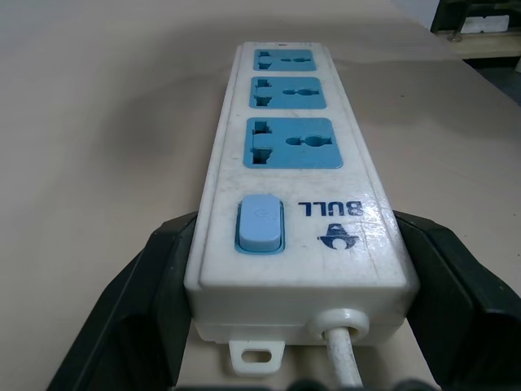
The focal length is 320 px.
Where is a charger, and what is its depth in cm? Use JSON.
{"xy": [299, 261], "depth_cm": 7.6}
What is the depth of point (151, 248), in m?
0.07
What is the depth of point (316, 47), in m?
0.19
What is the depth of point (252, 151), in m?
0.11
